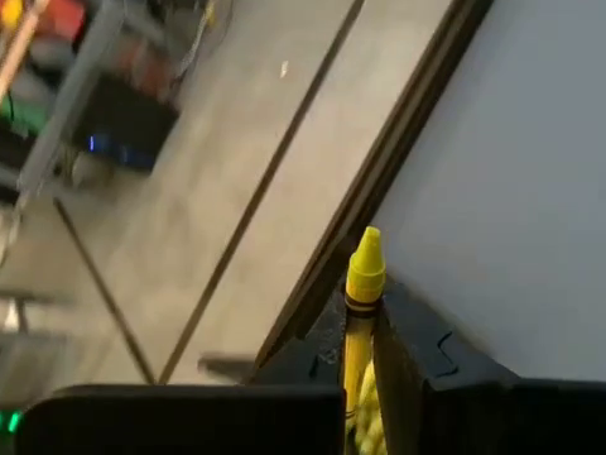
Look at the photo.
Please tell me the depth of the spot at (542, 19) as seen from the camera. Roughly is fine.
25 cm
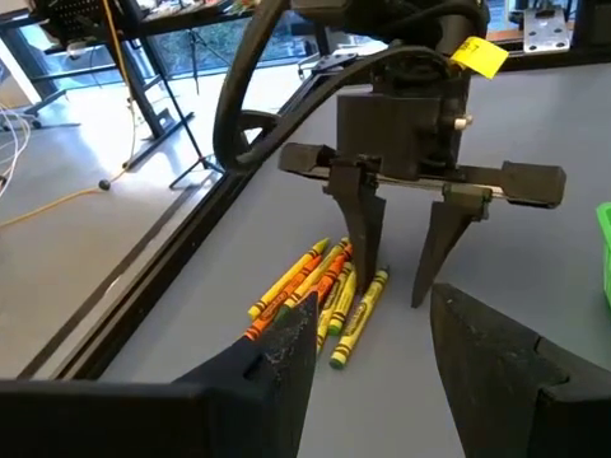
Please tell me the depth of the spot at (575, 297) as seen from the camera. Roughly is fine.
25 cm
